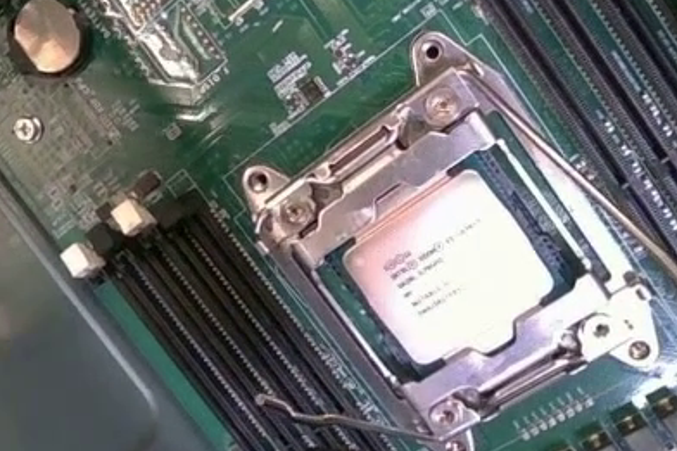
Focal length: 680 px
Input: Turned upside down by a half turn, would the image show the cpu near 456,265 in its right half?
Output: no
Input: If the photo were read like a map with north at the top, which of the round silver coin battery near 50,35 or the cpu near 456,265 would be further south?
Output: the cpu
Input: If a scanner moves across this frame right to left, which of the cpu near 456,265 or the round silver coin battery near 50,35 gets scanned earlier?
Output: the cpu
